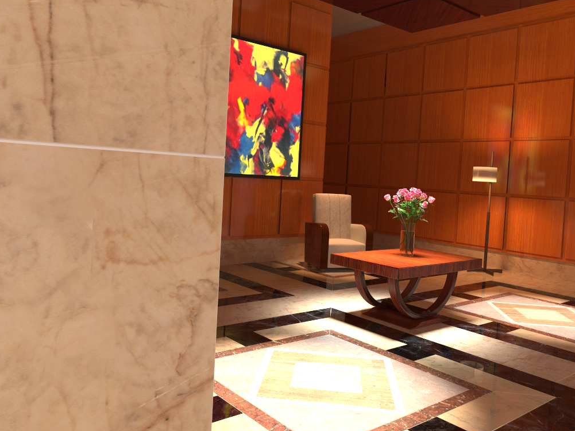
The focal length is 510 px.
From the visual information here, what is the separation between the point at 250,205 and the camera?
663 cm

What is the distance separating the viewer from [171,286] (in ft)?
2.60

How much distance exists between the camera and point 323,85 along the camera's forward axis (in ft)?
23.7

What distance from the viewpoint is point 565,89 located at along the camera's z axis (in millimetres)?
6627

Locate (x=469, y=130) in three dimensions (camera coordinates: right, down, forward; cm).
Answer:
(278, -130, 771)

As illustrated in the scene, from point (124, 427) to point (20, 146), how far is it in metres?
0.43

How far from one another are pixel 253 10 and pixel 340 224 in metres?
3.00

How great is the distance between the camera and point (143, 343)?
2.54ft

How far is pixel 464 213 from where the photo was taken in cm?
779

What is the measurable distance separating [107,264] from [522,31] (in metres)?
7.73

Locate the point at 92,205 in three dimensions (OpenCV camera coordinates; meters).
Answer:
(-0.27, -0.01, 0.70)

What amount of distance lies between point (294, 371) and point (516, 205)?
5286mm

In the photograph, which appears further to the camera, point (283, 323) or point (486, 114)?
point (486, 114)

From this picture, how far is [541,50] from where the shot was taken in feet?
22.5

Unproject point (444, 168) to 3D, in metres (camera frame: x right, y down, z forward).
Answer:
(2.50, -0.75, 8.05)

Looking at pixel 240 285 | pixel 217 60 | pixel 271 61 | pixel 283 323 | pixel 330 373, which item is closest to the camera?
pixel 217 60

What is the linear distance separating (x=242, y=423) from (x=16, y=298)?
1972 millimetres

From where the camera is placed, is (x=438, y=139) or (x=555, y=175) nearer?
(x=555, y=175)

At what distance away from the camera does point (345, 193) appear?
9802 millimetres

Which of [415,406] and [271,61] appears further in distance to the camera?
[271,61]

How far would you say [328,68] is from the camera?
7.29m

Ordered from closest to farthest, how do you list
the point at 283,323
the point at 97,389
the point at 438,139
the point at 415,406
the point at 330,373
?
the point at 97,389
the point at 415,406
the point at 330,373
the point at 283,323
the point at 438,139

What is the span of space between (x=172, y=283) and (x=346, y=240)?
5900mm
